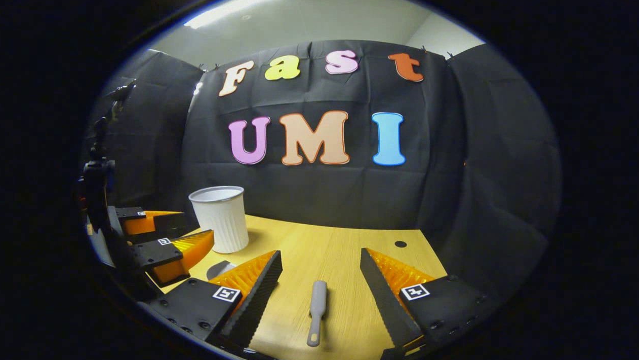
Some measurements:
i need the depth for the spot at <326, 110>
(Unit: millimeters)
599
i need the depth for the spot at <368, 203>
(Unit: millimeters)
646
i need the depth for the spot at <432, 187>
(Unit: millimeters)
577
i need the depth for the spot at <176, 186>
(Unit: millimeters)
834
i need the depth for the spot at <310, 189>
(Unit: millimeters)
680
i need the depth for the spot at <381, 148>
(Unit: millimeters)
591
